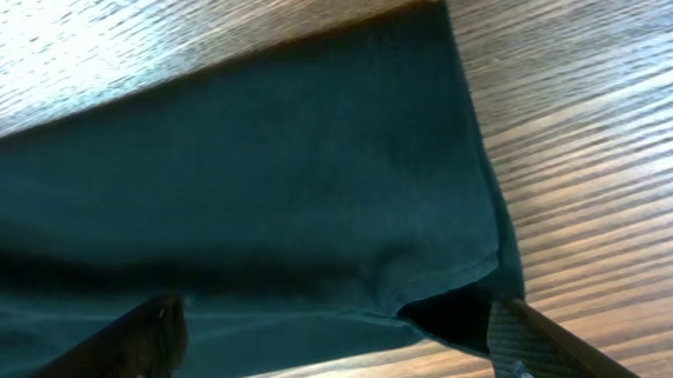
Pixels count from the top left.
How far away does the fabric at (275, 189) sit from the point where this was shot? -> 0.174 m
Estimate the left/right move needed to align the gripper with the fabric at (275, 189). -> 0.024 m to the left
